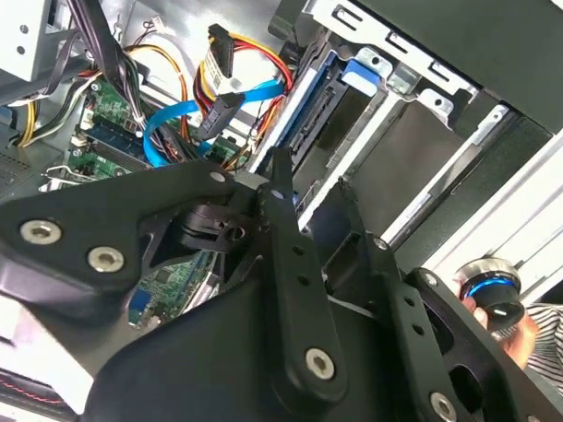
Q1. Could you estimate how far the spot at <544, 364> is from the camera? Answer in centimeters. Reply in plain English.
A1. The distance between the lens and the spot at <544, 364> is 75.2 centimeters.

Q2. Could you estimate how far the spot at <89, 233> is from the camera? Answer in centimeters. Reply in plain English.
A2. The distance between the lens and the spot at <89, 233> is 6.9 centimeters.

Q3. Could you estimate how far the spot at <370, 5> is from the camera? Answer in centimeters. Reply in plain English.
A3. The distance between the lens and the spot at <370, 5> is 13.5 centimeters.

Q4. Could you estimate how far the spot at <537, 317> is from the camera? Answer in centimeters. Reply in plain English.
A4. The distance between the lens and the spot at <537, 317> is 66.8 centimeters.

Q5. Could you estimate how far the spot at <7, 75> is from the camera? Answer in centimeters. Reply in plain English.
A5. The distance between the lens and the spot at <7, 75> is 20.9 centimeters.

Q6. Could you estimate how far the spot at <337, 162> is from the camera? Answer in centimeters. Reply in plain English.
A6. The distance between the lens and the spot at <337, 162> is 19.3 centimeters.

